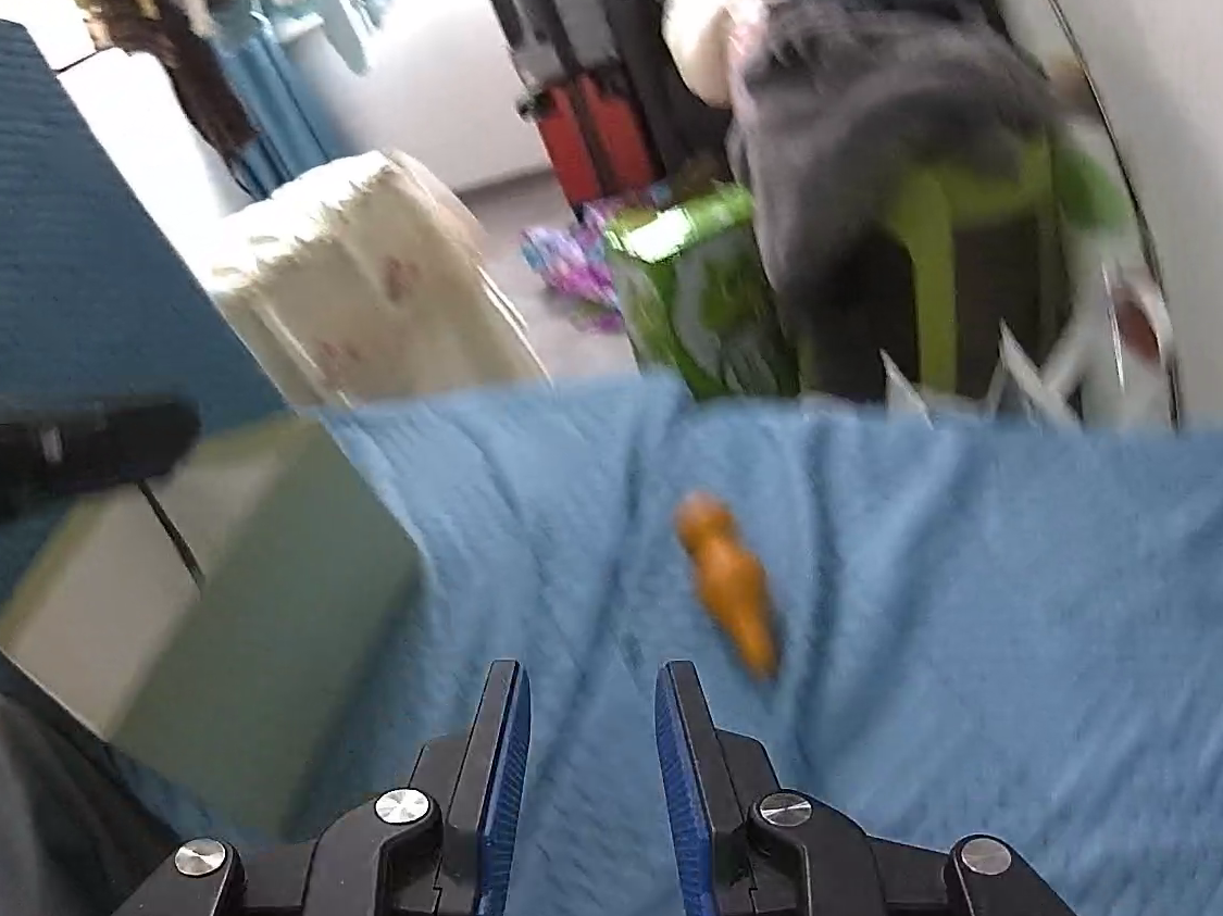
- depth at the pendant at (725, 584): 26.2 centimetres
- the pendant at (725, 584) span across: 3.0 centimetres
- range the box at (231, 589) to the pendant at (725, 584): 20.3 centimetres
